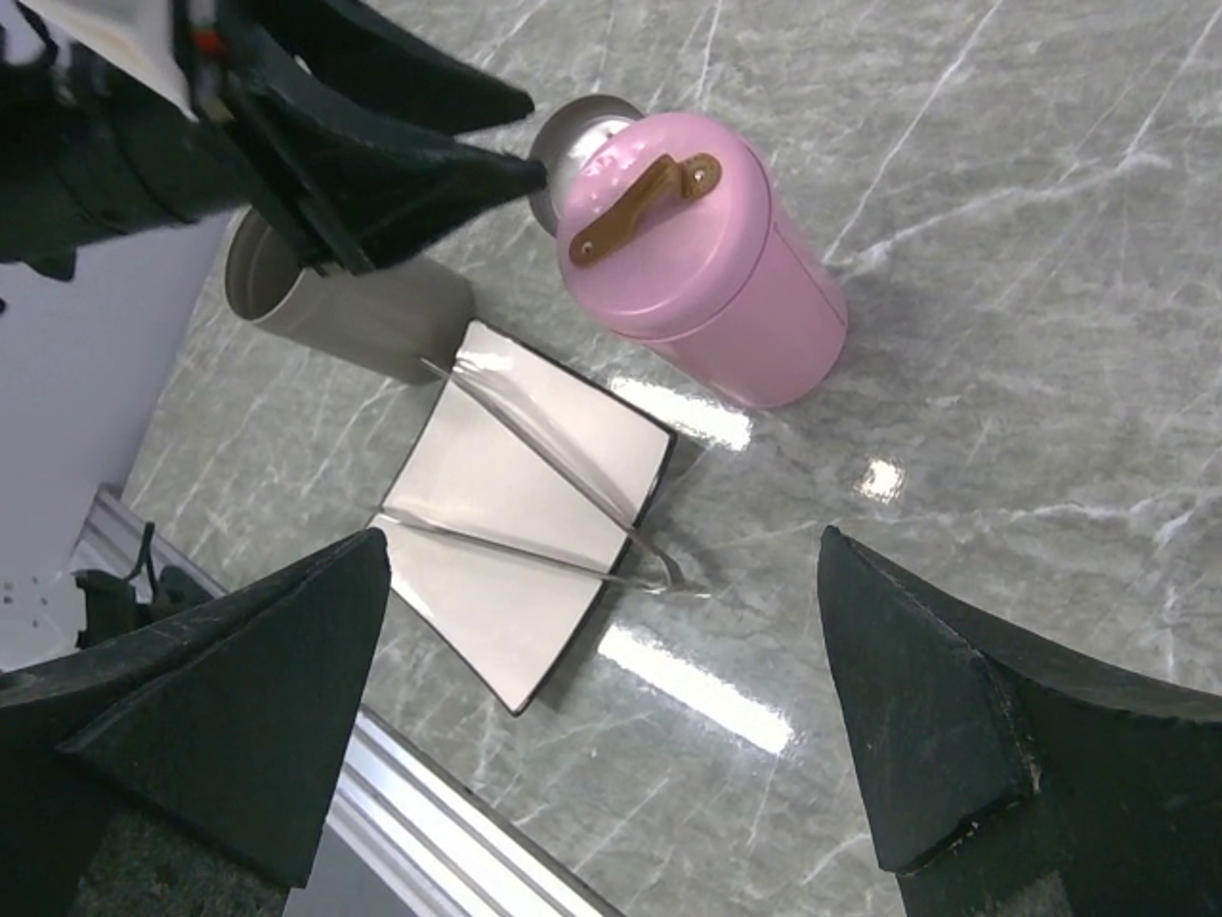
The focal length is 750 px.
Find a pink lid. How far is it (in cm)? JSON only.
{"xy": [694, 253], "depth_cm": 32.9}
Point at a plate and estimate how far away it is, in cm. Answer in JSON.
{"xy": [506, 612], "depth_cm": 52.4}
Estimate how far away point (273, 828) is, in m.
0.103
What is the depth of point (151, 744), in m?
0.077
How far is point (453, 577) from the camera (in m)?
0.556
